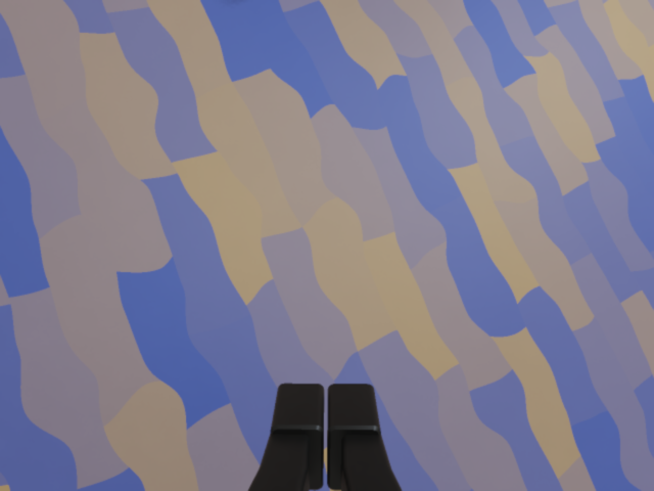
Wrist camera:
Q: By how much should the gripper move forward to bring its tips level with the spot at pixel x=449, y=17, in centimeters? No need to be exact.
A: 12 centimeters ahead.
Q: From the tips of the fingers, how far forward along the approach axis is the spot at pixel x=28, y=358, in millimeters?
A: Roughly 22 millimeters ahead of the tips.
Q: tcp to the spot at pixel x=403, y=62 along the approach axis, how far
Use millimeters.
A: The spot at pixel x=403, y=62: 102 millimeters.
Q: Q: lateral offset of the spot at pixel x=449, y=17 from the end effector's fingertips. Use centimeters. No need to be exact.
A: I'd say 4 centimeters right.
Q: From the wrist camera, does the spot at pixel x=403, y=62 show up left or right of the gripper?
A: Hmm, right.
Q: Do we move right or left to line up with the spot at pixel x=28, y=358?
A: Confirmed: left.
